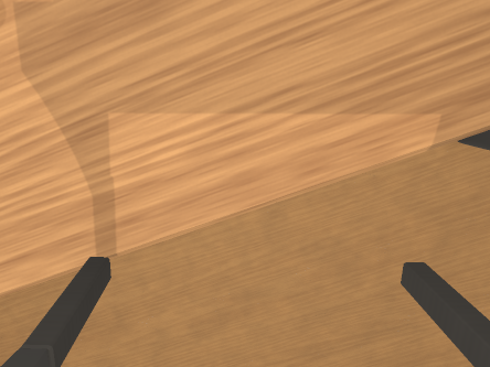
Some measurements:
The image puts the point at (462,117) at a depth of 103mm.
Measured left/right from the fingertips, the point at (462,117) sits 58mm right.
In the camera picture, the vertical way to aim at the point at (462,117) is up.
